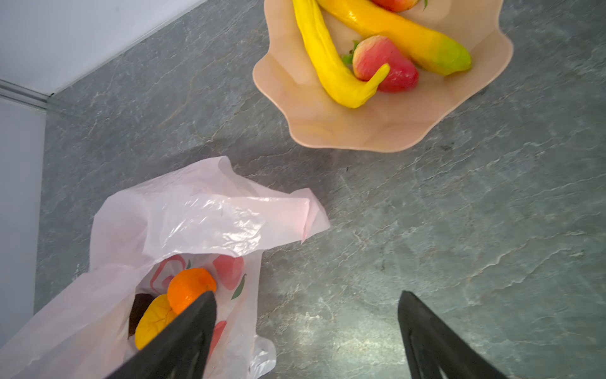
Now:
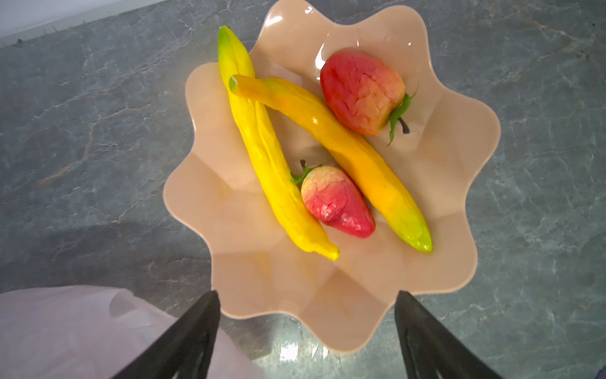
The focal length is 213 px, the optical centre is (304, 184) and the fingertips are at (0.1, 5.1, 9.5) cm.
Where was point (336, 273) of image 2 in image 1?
[388, 125]
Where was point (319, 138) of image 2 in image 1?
[363, 27]
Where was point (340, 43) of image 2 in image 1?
out of view
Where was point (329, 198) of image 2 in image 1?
[376, 53]
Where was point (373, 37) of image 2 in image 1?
out of view
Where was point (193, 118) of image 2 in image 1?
[269, 28]
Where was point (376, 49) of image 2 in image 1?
out of view
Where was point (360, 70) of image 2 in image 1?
out of view
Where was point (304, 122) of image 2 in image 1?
[350, 16]
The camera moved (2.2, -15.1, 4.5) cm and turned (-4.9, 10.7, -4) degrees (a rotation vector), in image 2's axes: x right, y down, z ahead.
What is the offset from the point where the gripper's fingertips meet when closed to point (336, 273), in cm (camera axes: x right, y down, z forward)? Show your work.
In image 1: (388, 125)
Lens distortion: small
With the camera's turn undone = (388, 125) rotated by (4.9, -10.7, 4) degrees = (351, 113)
Parallax in y = 113 - 273 = -160 px
Pixels from centre = 113 - 184 = -71 px
Depth = (focal length * move down - pixels from centre * move ahead) / parallax = (213 * (-15.1) - (-71) * 4.5) / (-160) = (-3216.3 - (-319.5)) / (-160) = -2896.8 / (-160) = 18.1 cm
Right of the camera ~ 2.7 cm
Down from the camera ~ 7.1 cm
Offset = (right, down, depth) - fingertips = (2.7, 7.1, 18.1) - (0.1, 5.1, 9.5) = (2.6, 2.0, 8.6) cm
Between the fingers? no
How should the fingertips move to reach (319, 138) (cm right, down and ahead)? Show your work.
In image 1: (363, 27)
Lens distortion: small, but non-square pixels can throw off triangulation
Depth ~ 20.1 cm
Right of the camera ~ 1.4 cm
Down from the camera ~ -4.1 cm
Offset = (right, down, depth) - fingertips = (1.4, -4.1, 20.1) - (0.1, 5.1, 9.5) = (1.3, -9.2, 10.6) cm
Between the fingers? no
